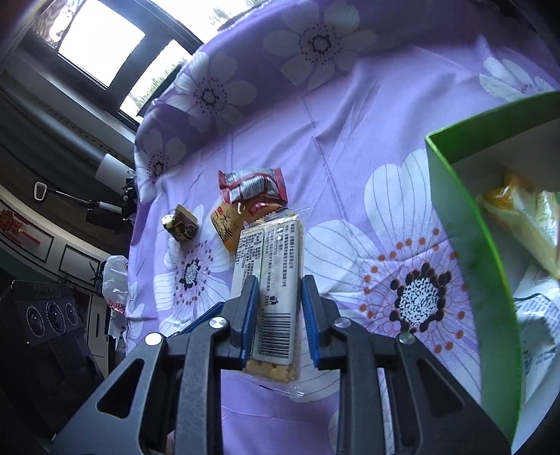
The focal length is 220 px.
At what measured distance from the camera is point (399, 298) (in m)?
0.13

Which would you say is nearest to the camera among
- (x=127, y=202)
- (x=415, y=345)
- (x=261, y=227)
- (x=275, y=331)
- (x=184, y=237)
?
(x=415, y=345)

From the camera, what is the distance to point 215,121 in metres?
0.49

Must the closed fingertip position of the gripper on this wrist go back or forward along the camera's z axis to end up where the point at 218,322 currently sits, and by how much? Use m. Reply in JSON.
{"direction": "back", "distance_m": 0.050}

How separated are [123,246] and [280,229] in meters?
2.19

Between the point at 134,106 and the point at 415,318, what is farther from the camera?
the point at 134,106

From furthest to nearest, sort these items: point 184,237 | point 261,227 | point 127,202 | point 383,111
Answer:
point 127,202, point 184,237, point 383,111, point 261,227

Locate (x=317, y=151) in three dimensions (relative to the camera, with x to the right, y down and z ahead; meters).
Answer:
(0.043, -0.093, 0.246)

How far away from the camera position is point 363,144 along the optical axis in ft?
0.70

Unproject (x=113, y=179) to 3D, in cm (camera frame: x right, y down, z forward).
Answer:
(-91.1, -26.7, 88.4)

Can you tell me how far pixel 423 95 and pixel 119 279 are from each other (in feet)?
3.32

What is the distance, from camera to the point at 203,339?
0.07 m

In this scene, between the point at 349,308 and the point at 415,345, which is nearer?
the point at 415,345

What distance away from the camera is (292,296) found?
4.27 inches

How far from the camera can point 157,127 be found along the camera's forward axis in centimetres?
50.9

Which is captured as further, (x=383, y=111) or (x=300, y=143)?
(x=300, y=143)

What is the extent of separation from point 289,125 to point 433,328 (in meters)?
0.32

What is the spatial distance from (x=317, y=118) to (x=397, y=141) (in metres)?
0.13

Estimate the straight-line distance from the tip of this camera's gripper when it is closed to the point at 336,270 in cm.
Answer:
6.3

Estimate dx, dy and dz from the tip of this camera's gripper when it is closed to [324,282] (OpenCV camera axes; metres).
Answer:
(0.035, 0.010, 0.047)

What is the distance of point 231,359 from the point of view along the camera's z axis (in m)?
0.07

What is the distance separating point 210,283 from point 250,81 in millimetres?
441

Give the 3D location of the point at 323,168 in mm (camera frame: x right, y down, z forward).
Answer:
(48, -68, 234)

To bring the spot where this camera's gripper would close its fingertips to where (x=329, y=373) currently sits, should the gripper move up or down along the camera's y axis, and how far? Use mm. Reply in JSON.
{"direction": "down", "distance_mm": 75}

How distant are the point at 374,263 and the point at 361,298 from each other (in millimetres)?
29

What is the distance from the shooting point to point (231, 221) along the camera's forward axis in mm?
244

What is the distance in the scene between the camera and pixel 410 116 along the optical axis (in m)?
0.19
